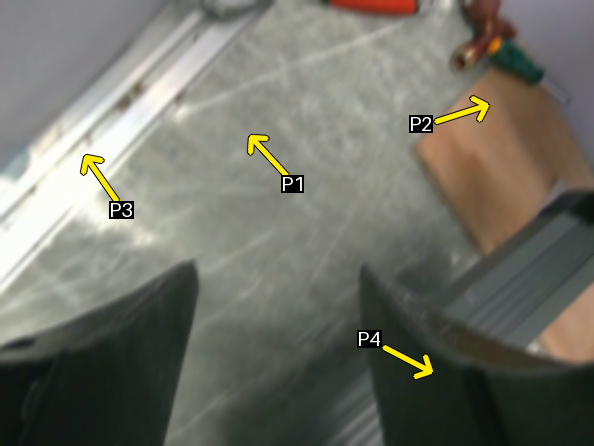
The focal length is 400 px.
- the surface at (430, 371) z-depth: 0.07 m
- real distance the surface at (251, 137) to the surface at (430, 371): 0.31 m
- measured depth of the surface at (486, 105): 0.47 m
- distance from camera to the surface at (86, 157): 0.31 m
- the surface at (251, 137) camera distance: 0.36 m
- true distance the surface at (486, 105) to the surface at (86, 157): 0.43 m
